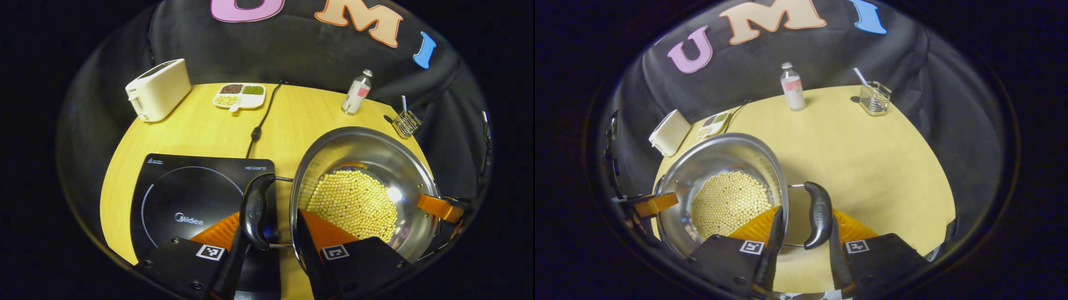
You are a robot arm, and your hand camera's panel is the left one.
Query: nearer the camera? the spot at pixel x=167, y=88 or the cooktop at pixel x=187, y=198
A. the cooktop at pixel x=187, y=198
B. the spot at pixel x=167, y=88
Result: A
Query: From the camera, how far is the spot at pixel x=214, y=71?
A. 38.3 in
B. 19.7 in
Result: B
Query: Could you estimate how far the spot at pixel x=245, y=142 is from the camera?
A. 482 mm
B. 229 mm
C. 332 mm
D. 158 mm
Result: C
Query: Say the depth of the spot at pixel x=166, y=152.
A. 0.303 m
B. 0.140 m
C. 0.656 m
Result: A
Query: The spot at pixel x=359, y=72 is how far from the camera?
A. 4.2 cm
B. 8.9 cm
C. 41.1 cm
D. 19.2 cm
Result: C
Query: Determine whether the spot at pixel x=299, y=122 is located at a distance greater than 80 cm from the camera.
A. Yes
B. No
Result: B
